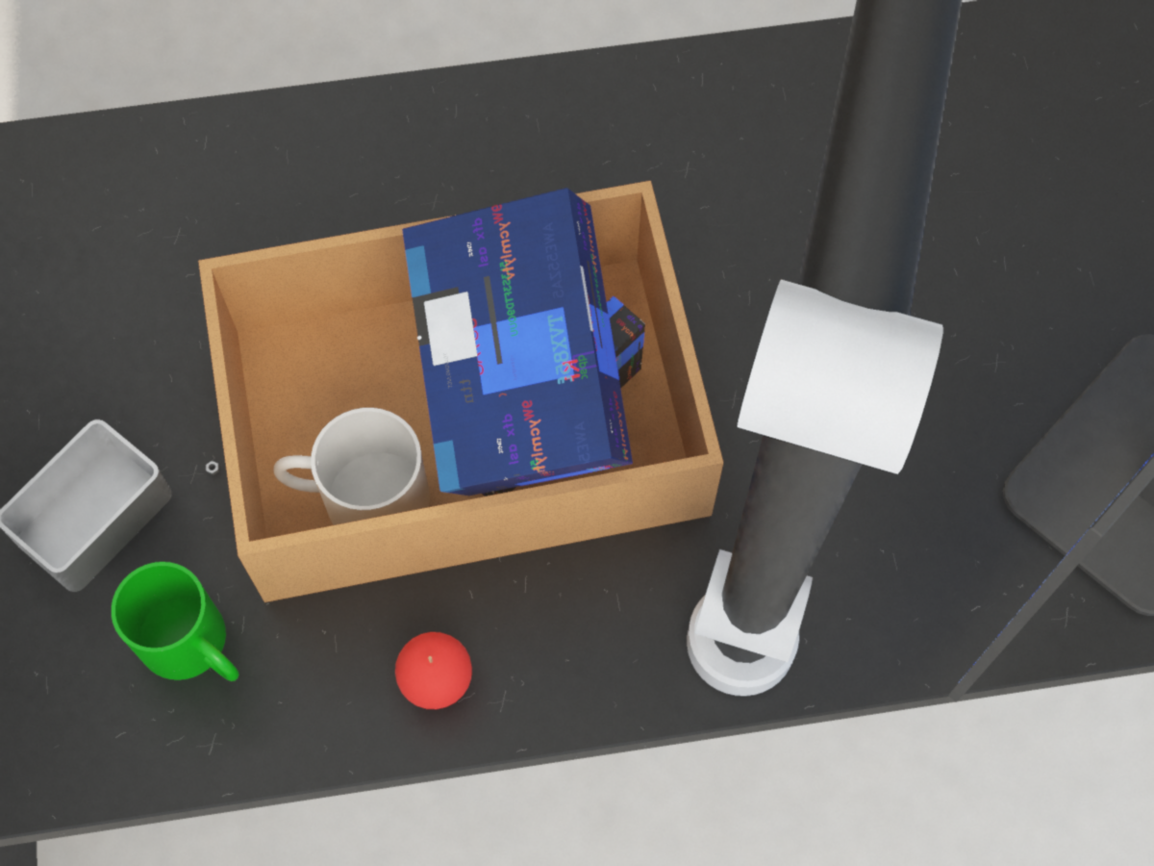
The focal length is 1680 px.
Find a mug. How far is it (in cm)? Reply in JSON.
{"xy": [363, 467], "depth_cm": 142.9}
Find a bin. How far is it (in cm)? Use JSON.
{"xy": [85, 505], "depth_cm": 141.9}
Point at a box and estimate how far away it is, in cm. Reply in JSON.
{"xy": [515, 344], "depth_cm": 127.5}
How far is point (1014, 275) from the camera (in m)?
1.510
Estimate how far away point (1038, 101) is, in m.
1.582
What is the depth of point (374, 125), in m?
1.569
